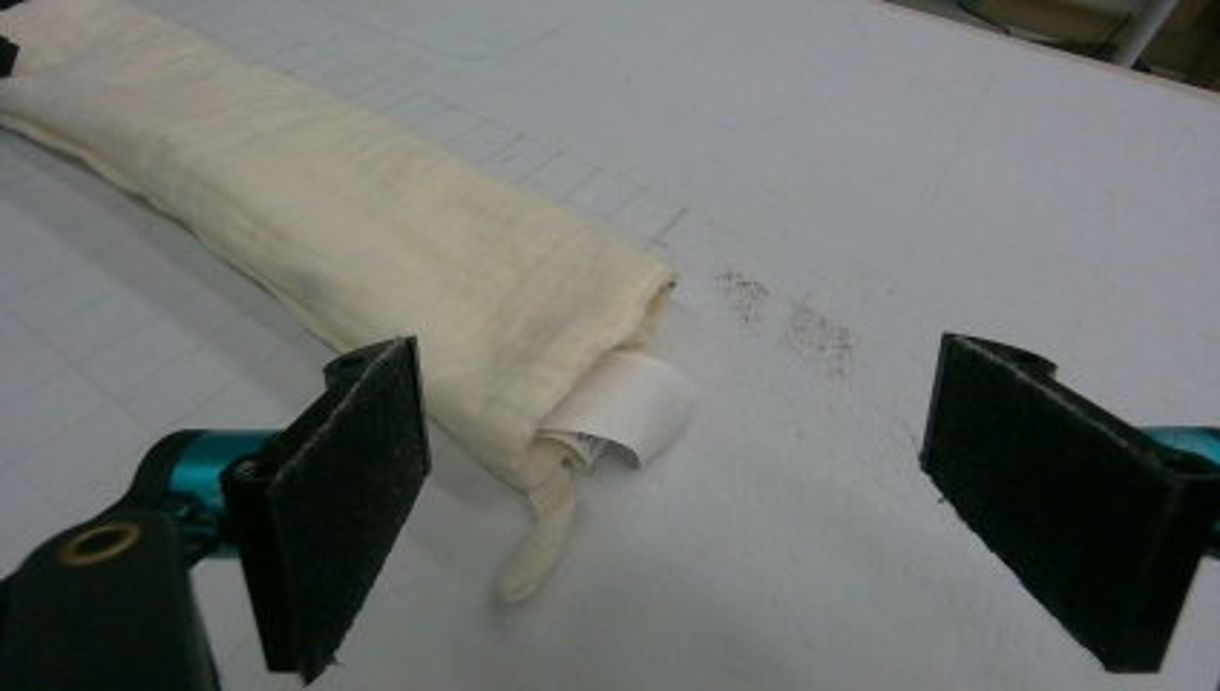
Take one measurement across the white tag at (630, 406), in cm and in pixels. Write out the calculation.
Real size ~ 3.2 cm
Edge pixels: (584, 459), (666, 367)
Size in the image = sqrt((666 - 584)**2 + (459 - 367)**2) = 123 px
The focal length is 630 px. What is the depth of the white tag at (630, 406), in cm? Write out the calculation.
Depth = focal length * real size / size in the image = 630 * 3.2 / 123 = 16.4 cm
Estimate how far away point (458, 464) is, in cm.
15.4
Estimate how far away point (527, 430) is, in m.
0.143
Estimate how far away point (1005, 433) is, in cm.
8.1
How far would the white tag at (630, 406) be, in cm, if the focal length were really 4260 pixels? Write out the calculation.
Depth = focal length * real size / size in the image = 4260 * 3.2 / 123 = 110.8 cm
